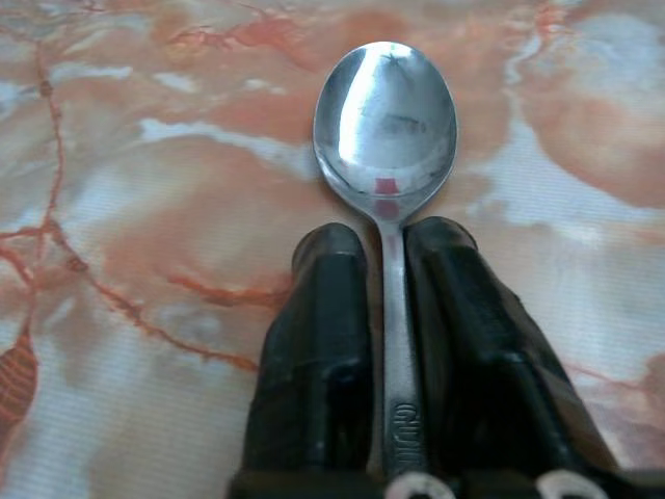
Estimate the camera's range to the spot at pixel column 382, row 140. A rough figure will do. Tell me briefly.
Roughly 13 centimeters from the viewpoint.
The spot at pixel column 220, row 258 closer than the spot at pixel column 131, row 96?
yep
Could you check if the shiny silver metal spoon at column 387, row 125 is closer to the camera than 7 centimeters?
nope
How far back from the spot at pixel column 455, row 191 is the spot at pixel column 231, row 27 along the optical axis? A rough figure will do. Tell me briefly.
The gap is 7 centimeters.
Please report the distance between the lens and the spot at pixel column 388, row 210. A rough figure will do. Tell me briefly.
About 12 centimeters.
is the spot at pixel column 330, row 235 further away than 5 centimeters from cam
yep
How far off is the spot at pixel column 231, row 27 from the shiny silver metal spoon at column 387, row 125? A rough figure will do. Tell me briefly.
My estimate is 11 centimeters.
